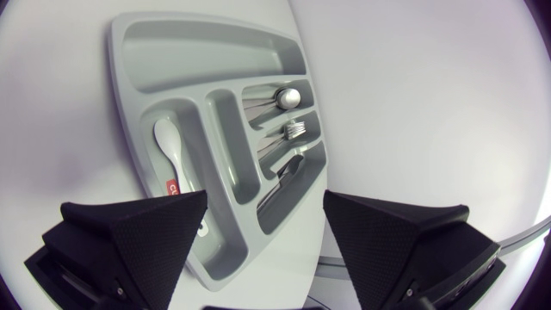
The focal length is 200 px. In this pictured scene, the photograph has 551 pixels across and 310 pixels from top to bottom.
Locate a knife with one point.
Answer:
(288, 168)

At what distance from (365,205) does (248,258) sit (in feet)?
0.602

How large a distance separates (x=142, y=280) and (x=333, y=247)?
87.7 centimetres

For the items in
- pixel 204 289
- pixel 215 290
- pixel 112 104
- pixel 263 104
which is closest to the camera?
pixel 112 104

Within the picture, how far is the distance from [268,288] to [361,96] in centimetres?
56.7

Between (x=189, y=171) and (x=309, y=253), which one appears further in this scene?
(x=309, y=253)

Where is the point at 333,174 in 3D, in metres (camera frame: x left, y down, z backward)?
(-0.236, 0.104, -0.669)

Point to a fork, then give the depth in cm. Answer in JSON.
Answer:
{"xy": [293, 129], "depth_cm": 38.9}

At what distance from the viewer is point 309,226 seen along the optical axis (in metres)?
0.460

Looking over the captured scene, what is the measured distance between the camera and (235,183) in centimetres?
23.4

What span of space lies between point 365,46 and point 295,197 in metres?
0.497

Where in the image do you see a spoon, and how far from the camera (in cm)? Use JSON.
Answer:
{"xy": [288, 97], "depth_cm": 37.1}

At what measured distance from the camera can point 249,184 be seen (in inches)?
9.05

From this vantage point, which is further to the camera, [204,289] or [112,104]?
[204,289]

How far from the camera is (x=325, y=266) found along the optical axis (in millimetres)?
505

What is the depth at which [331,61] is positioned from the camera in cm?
55.8

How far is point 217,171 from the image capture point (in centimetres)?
18.1

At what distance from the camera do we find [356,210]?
0.069m

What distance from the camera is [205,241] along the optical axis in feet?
0.636

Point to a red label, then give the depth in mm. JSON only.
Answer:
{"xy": [172, 187], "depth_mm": 173}

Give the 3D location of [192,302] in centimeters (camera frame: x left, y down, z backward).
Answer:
(8.8, 18.4, -16.1)
